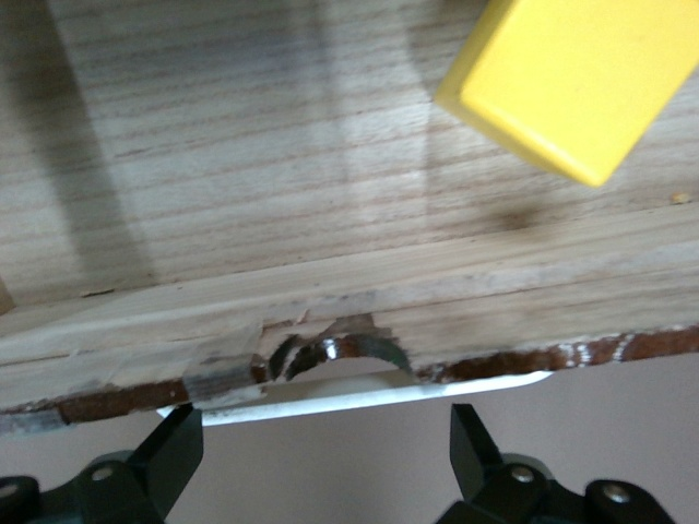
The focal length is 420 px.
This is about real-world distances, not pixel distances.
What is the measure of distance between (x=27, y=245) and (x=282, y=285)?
0.113 meters

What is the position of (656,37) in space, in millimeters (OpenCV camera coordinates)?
(77, -58, 107)

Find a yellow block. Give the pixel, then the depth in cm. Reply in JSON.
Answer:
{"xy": [567, 87], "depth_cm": 11.0}

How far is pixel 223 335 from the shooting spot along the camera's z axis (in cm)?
12.5

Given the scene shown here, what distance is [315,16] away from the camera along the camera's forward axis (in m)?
0.149

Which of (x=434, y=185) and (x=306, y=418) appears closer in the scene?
(x=434, y=185)

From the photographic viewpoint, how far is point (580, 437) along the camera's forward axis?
0.339m

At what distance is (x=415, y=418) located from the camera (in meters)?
0.337

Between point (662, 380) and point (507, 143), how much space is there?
293mm

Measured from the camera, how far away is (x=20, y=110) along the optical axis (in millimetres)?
160

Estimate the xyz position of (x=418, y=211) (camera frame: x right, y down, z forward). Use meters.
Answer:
(0.027, -0.023, 0.172)

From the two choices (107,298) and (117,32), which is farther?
(107,298)

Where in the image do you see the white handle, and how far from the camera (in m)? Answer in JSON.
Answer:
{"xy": [359, 392], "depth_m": 0.172}

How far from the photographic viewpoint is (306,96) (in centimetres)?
15.8

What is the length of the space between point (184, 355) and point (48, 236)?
0.107 metres

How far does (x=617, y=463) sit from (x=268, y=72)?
39.2 cm

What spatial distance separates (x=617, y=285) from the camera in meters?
0.130

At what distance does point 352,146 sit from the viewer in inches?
6.47

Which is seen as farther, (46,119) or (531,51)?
(46,119)
